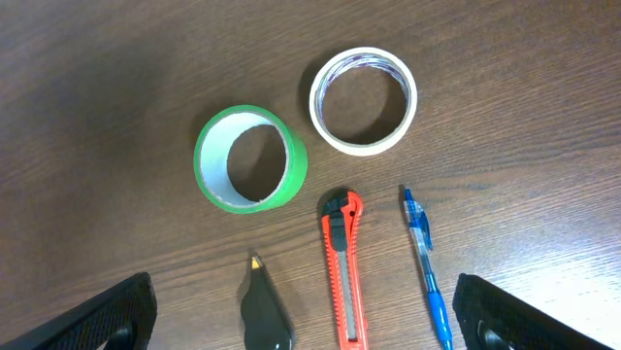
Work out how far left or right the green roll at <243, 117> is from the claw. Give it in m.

Looks like 0.058 meters to the left.

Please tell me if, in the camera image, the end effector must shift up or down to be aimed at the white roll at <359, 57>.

Go up to aim at the white roll at <359, 57>.

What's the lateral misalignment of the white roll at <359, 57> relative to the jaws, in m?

Something like 0.044 meters to the right.

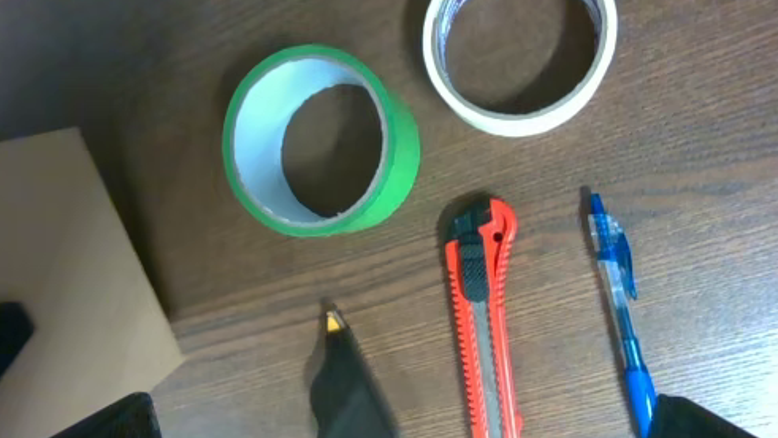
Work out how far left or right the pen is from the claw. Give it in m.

Looks like 0.096 meters to the right.

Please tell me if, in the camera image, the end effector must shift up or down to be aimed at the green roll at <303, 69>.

Go up to aim at the green roll.

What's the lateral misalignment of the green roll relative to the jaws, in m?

Something like 0.054 meters to the left.

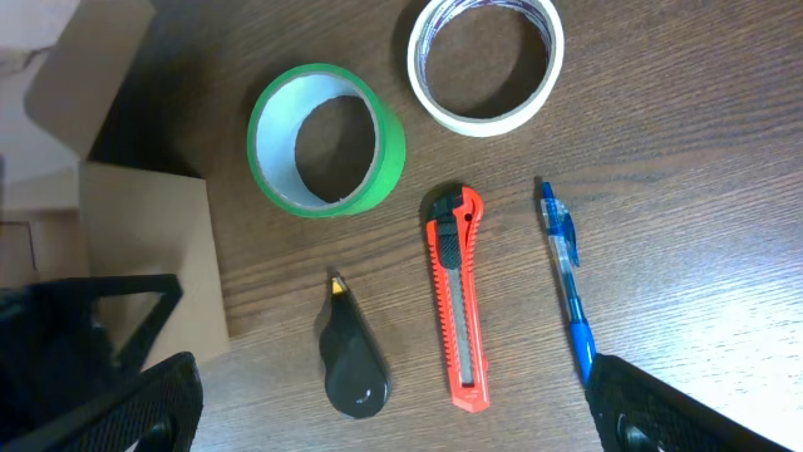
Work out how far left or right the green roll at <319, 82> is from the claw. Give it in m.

Looks like 0.050 meters to the left.

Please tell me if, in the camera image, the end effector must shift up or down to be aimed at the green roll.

Go up to aim at the green roll.

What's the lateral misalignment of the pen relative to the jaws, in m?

Something like 0.095 meters to the right.

